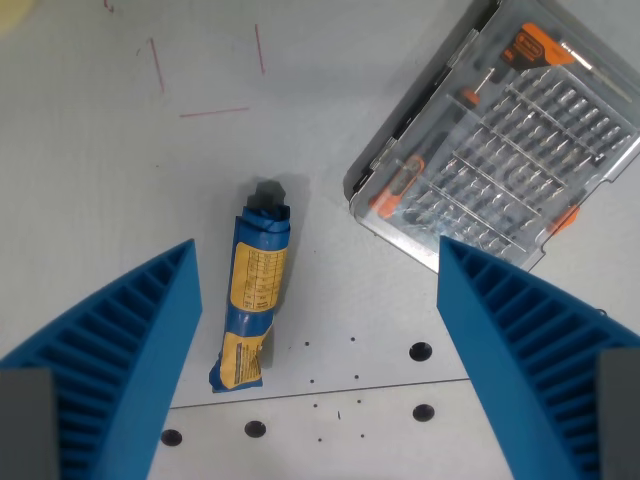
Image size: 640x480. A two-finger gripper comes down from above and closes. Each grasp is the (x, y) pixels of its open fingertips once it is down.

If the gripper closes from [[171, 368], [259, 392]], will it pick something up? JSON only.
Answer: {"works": false, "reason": "off_balance"}

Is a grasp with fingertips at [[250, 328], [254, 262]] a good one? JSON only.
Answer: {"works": false, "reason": "too_narrow"}

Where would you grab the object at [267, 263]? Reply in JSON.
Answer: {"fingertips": [[214, 290], [290, 302]]}

